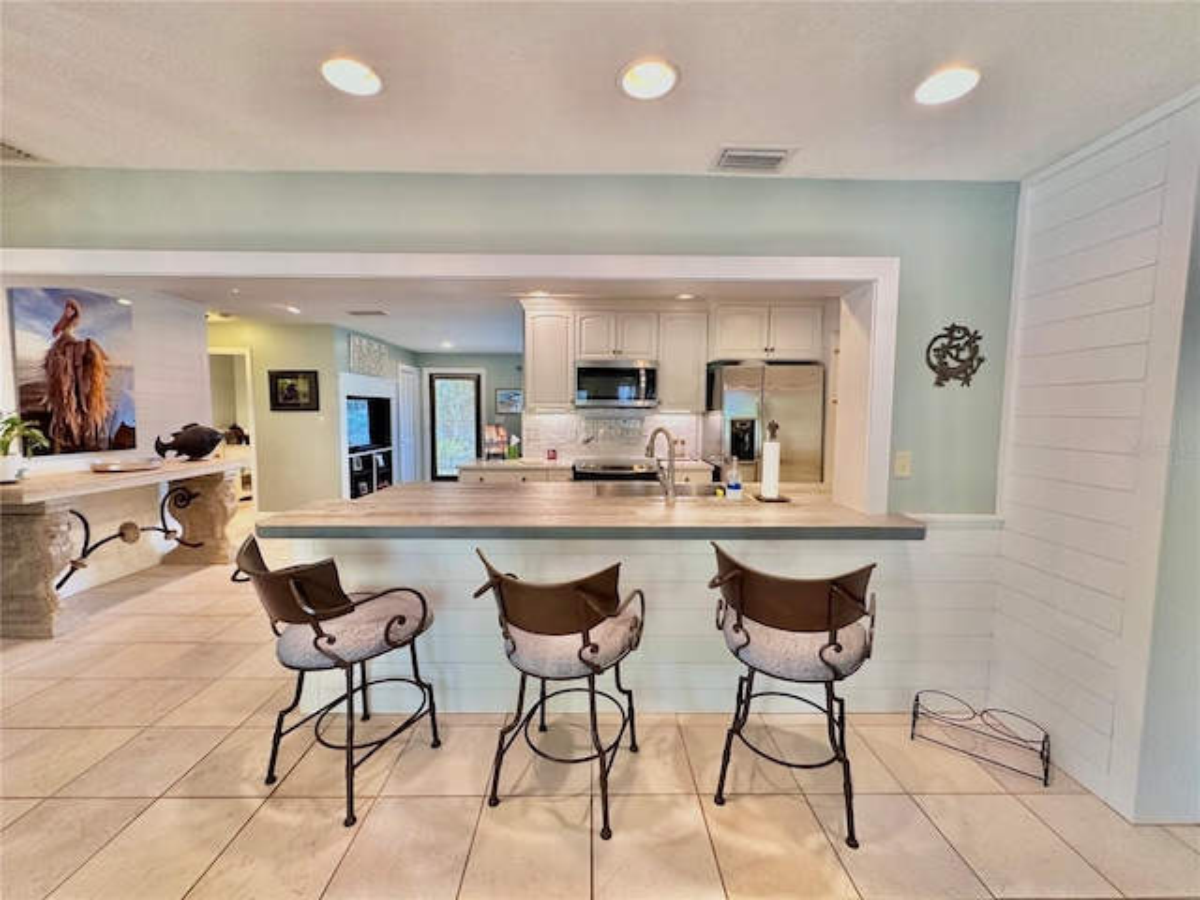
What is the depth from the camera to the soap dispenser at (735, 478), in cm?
273.4
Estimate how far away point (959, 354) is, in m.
2.275
